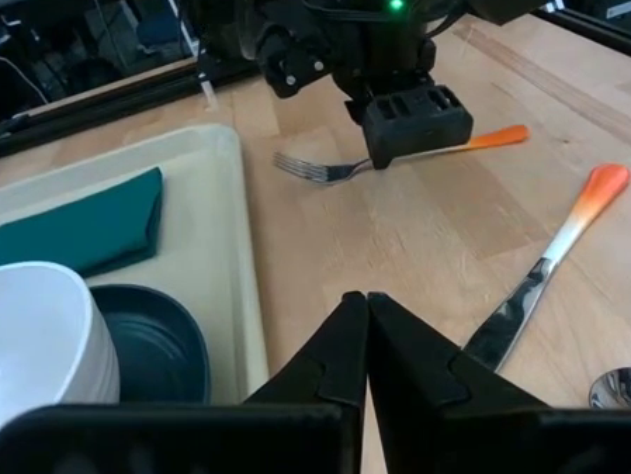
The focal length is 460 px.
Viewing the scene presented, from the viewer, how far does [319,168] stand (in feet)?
1.304

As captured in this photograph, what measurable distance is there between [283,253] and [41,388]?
16.3cm

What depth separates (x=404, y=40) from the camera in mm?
277

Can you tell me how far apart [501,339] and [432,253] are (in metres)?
0.077

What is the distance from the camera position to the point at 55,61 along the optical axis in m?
1.834

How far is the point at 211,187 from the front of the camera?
0.413 m

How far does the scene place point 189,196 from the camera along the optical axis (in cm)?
41.2

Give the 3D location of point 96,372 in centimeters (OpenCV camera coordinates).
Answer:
(-9.1, 5.6, 19.1)

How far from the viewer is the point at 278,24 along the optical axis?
0.281m

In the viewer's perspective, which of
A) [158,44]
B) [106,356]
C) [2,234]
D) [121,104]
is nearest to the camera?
[106,356]

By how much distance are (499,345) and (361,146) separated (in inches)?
9.11

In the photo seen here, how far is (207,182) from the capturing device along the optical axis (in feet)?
1.381

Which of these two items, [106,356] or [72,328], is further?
[72,328]

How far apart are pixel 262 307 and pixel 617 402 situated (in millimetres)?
195

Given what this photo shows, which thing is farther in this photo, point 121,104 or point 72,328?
point 121,104

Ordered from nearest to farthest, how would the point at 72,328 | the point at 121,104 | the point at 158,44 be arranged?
the point at 72,328, the point at 121,104, the point at 158,44

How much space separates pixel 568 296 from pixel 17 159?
24.99 inches

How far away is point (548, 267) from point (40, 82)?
188.2 cm

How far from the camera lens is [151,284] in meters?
0.336

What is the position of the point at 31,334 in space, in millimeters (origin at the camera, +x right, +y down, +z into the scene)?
(-151, 51, 243)

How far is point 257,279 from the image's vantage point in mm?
314

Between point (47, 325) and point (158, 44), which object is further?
point (158, 44)

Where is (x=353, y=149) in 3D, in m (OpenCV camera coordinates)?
(0.034, -0.078, 0.408)
